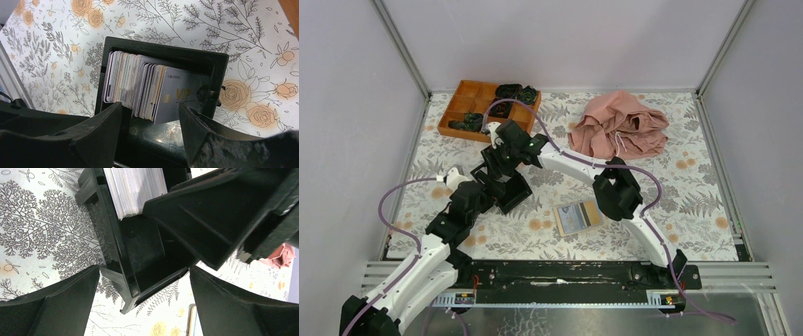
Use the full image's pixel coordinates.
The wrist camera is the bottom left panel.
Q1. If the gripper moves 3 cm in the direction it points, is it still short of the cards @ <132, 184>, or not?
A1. Yes.

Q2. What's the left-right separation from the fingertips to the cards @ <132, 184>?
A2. Left: 1.1 cm.

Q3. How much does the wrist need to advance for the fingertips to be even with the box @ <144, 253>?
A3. Approx. 7.0 cm.

